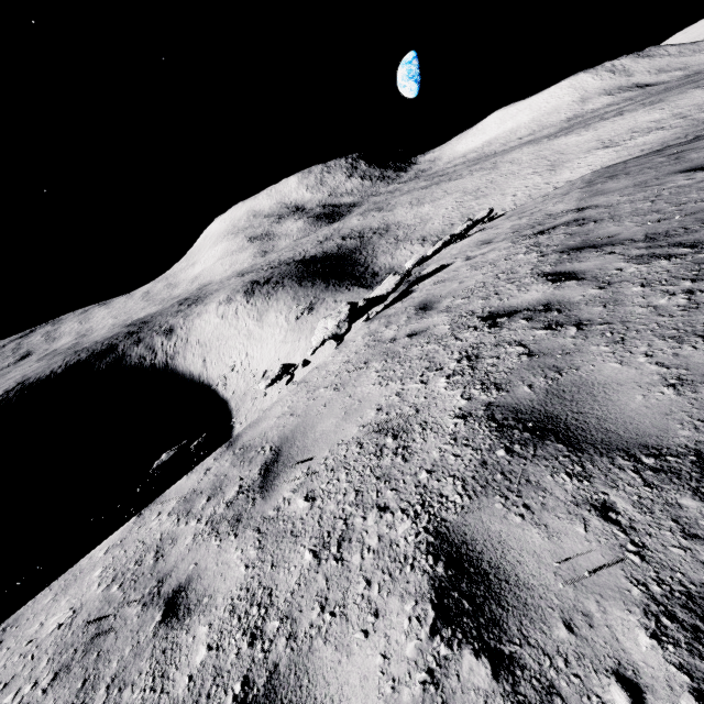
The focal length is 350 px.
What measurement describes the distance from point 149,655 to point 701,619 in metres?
2.77

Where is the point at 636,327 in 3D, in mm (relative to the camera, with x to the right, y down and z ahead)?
(2330, -203, 2885)

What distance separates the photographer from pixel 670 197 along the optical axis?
5734 mm

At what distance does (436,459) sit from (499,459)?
1.40ft

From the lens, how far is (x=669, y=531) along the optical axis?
149 cm

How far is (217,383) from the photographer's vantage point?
63625 millimetres

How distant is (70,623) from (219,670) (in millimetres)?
1889

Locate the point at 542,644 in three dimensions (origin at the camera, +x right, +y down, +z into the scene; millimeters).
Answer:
(714, 1092, 1316)

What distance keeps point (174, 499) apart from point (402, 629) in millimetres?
3412

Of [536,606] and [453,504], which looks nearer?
[536,606]

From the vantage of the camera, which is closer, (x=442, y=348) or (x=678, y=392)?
(x=678, y=392)

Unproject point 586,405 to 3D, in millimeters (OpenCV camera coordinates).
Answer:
(1543, 350, 2312)

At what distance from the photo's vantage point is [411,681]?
1364mm

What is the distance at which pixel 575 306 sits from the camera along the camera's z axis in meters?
3.61

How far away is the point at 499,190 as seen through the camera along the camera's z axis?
251 feet

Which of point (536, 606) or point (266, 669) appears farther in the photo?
point (266, 669)

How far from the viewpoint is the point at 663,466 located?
175cm

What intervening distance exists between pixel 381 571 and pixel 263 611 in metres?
0.75

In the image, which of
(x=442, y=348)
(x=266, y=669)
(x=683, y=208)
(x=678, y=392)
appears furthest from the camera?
(x=683, y=208)

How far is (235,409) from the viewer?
56.1 m

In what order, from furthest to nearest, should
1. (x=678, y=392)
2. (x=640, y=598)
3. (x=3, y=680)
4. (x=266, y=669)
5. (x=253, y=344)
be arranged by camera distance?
1. (x=253, y=344)
2. (x=3, y=680)
3. (x=678, y=392)
4. (x=266, y=669)
5. (x=640, y=598)

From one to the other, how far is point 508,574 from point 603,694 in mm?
460

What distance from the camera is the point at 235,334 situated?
67.8m
